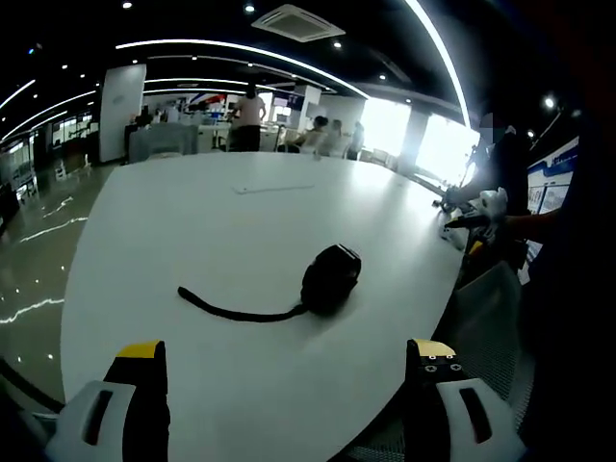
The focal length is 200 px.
Is it more than 240 cm from the camera to the surface at column 326, row 173?
No.

From the camera's viewpoint, is the surface at column 463, row 319 closer in than the surface at column 411, row 192?
Yes.

Which is at a greater distance from the camera, the surface at column 385, row 369 or the surface at column 359, row 301?
The surface at column 359, row 301.

How far off is the surface at column 385, row 369 from the surface at column 262, row 161 (cm)?
About 99.8 cm.

